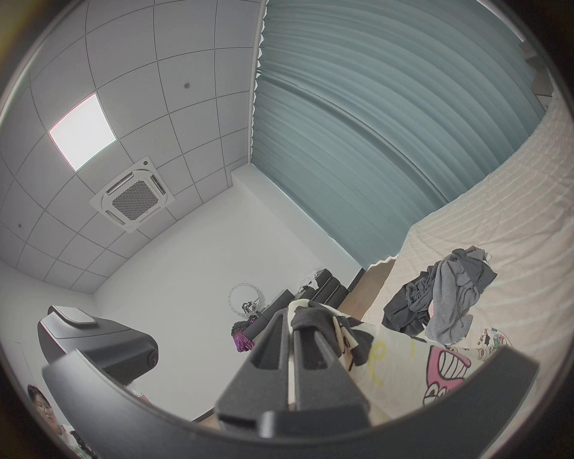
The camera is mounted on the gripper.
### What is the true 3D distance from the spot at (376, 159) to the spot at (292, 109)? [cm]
Best guess: 111.8cm.

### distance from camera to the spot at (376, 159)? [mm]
The spot at (376, 159) sits about 1255mm away.

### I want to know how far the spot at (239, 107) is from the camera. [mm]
Maybe 1790mm.

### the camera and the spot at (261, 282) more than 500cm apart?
No

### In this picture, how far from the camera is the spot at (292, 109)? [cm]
Maybe 153.6cm.

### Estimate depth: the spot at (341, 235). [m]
About 2.294m from the camera.

